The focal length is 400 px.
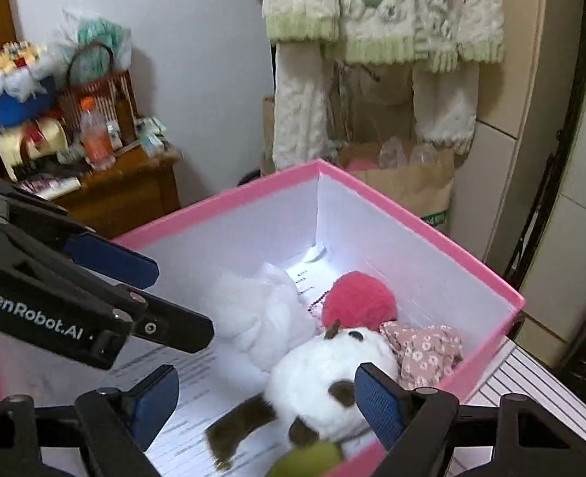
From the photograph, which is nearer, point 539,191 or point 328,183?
point 328,183

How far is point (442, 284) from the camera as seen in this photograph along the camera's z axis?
274 mm

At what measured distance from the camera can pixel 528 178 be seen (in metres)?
1.063

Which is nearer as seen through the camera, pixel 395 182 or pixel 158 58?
pixel 395 182

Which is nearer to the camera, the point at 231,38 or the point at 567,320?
the point at 567,320

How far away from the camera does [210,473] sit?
0.776 feet

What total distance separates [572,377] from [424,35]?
0.787m

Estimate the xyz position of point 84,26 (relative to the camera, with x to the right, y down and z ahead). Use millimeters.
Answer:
(-530, -577, 872)

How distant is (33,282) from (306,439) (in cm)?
18.8

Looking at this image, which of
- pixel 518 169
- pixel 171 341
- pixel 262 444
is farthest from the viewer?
pixel 518 169

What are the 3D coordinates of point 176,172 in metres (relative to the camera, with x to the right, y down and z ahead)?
(-0.401, -0.236, 1.377)

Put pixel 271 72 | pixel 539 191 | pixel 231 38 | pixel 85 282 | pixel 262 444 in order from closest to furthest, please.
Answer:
pixel 85 282, pixel 262 444, pixel 539 191, pixel 231 38, pixel 271 72

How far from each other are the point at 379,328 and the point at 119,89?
3.363 ft

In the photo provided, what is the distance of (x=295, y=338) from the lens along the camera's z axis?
1.000 feet

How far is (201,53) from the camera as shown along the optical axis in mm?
1204

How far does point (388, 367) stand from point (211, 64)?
124.2 centimetres

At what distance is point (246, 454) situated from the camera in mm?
250

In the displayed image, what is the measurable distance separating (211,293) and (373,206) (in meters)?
0.148

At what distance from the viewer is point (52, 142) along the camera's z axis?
87.3 cm

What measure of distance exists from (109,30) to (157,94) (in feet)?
1.002

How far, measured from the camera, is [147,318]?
147 millimetres

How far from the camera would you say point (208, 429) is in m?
0.259

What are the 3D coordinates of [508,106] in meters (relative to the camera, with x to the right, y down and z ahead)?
(0.575, -0.363, 0.945)
